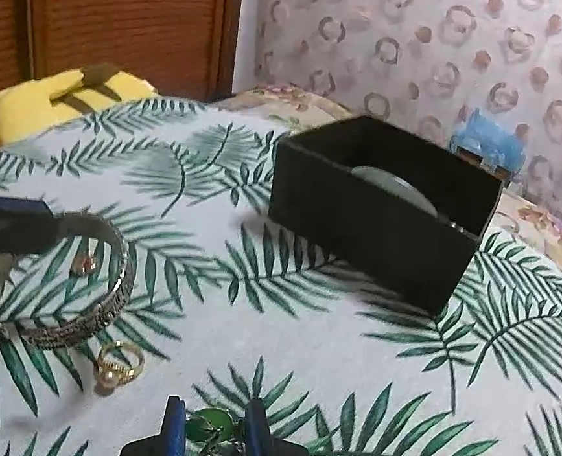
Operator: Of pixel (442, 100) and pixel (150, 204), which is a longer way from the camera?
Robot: pixel (442, 100)
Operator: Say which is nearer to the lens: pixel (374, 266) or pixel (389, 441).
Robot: pixel (389, 441)
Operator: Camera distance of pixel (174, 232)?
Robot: 9.5 inches
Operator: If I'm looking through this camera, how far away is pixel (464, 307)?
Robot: 9.1 inches
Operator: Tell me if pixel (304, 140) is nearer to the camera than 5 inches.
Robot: nope
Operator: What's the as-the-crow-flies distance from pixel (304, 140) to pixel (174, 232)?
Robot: 4.1 inches
